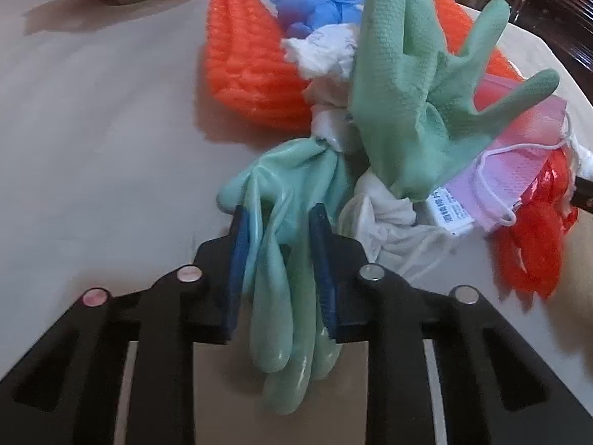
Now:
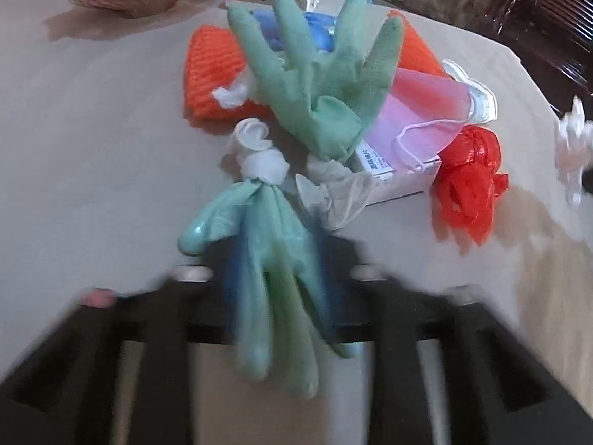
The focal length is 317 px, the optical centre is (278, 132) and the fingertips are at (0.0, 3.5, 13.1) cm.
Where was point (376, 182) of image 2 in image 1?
[451, 241]
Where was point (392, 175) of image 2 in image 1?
[472, 228]
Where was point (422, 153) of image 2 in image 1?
[507, 193]
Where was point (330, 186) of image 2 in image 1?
[390, 231]
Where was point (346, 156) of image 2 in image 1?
[422, 197]
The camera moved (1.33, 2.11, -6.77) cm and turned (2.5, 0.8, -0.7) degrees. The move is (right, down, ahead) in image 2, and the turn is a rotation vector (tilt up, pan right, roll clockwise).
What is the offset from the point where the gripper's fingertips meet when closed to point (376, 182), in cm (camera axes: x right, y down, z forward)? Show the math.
Match in image 1: (451, 241)
Lens distortion: too large to triangulate
Depth ≈ 17.8 cm
Right of the camera ≈ 5.7 cm
Down from the camera ≈ 2.9 cm
From the fingertips = (right, down, depth) - fingertips = (5.7, 2.9, 17.8) - (0.0, 3.5, 13.1) = (5.7, -0.6, 4.7) cm
Between the fingers? no
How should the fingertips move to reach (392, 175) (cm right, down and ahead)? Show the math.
Match in image 1: (472, 228)
Lens distortion: too large to triangulate
Depth ≈ 18.0 cm
Right of the camera ≈ 6.8 cm
Down from the camera ≈ 2.6 cm
From the fingertips = (right, down, depth) - fingertips = (6.8, 2.6, 18.0) - (0.0, 3.5, 13.1) = (6.8, -0.9, 4.9) cm
Between the fingers? no
